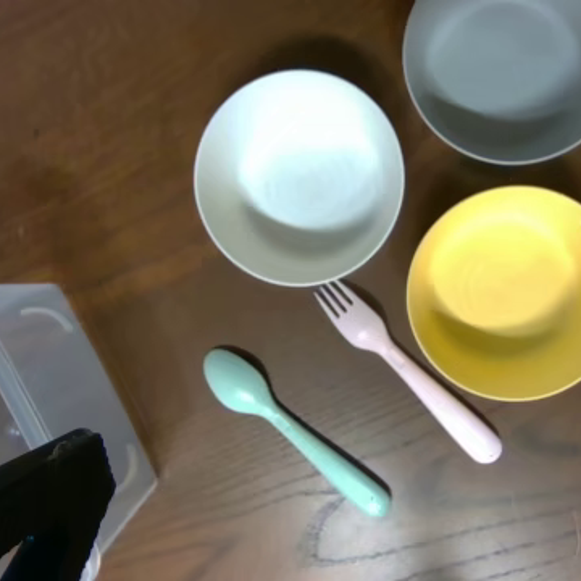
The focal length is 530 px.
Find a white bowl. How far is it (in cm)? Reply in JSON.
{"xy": [300, 155], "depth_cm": 33.6}
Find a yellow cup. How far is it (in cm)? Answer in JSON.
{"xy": [515, 283], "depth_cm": 32.9}
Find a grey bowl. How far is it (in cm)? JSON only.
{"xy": [515, 63], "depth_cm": 31.7}
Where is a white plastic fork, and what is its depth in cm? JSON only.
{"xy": [354, 320], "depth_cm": 33.6}
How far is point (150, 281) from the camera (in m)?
0.36
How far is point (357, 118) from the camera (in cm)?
31.6
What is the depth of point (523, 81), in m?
0.32
